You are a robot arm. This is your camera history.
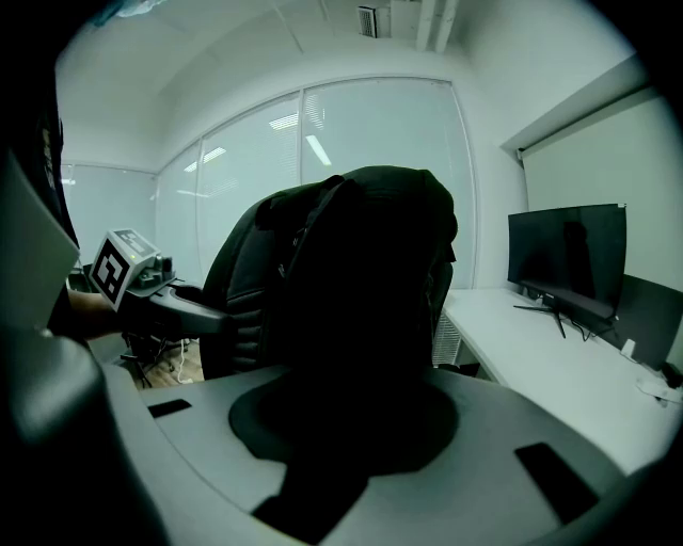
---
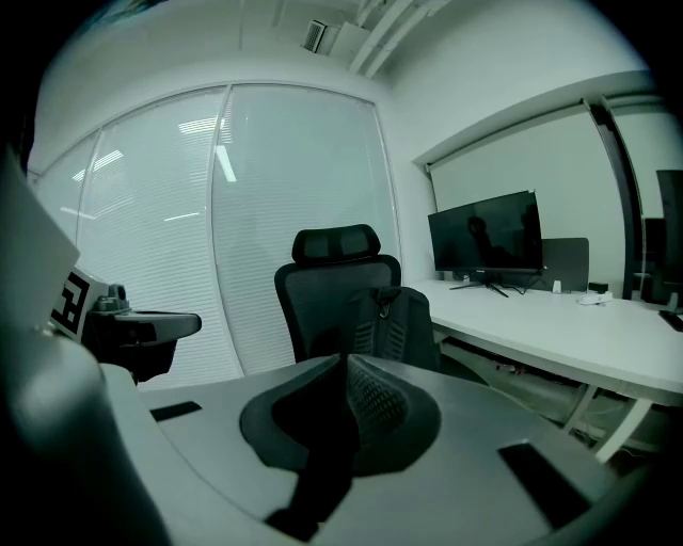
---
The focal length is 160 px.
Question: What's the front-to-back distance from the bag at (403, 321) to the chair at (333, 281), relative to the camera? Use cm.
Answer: 20.7

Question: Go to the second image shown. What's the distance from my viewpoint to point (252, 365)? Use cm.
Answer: 80.2

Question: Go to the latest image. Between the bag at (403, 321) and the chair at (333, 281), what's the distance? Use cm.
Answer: 33.1

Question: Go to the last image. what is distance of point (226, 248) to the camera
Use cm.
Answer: 74.4

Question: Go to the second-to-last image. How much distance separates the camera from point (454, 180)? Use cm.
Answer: 88.1

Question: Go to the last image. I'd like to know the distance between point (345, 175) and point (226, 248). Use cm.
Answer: 87.7

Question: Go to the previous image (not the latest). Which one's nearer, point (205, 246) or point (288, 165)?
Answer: point (288, 165)

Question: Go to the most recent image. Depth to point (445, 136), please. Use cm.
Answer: 86.5

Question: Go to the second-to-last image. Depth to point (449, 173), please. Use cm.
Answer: 87.9

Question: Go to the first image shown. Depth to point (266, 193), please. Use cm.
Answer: 108.0

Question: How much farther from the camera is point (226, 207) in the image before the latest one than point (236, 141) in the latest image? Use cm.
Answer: 45.5

